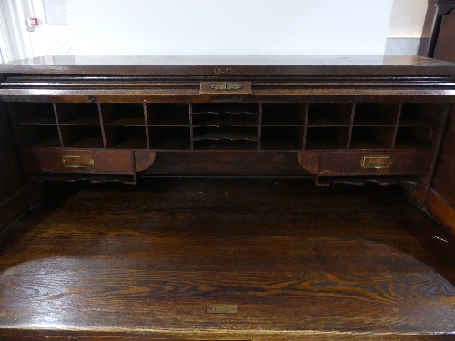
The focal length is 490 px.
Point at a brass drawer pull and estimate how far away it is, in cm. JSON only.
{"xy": [78, 161], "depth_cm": 144.2}
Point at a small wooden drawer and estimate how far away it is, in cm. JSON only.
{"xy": [376, 163], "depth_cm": 142.7}
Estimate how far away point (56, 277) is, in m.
1.228
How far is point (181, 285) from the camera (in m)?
1.202
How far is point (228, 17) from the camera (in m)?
1.616
